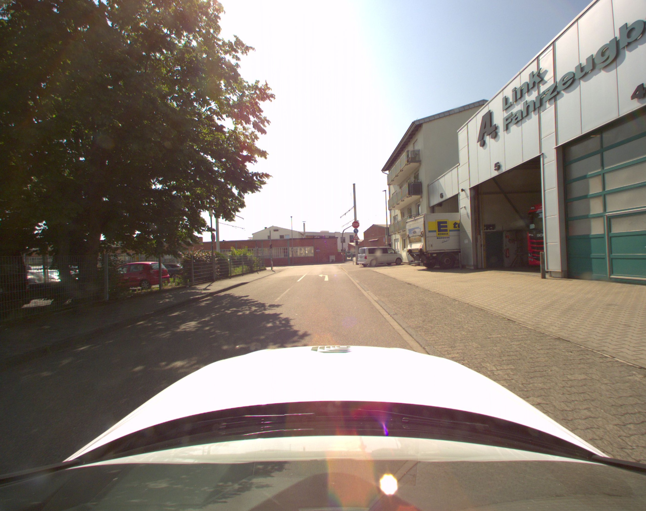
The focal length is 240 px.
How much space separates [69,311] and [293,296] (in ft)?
20.5

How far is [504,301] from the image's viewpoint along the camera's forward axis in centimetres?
612

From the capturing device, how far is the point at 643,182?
661 cm

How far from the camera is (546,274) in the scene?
9894mm

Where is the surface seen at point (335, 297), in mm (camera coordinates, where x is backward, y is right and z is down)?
(-8561, 276, 1517)

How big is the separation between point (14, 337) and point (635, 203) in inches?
605

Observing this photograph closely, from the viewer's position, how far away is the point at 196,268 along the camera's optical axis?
14969mm

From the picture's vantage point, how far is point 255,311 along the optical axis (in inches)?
261

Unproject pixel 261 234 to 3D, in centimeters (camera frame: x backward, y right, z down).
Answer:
(-6444, -1758, -503)

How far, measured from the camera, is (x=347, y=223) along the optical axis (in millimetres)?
33856

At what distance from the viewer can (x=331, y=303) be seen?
762 cm

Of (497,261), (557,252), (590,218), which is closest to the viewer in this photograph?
(590,218)

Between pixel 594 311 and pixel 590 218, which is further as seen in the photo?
pixel 590 218

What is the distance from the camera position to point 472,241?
14.1 meters

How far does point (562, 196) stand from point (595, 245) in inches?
79.6

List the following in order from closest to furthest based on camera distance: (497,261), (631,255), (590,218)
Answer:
(631,255), (590,218), (497,261)

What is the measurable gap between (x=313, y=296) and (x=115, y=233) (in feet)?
23.8

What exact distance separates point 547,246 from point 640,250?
261 centimetres

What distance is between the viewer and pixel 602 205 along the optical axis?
760 centimetres

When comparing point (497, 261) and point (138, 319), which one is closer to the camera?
point (138, 319)

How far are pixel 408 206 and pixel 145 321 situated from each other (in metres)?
22.9

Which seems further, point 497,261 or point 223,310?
point 497,261

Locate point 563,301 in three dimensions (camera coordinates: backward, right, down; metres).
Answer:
(-5.60, 5.48, 1.09)
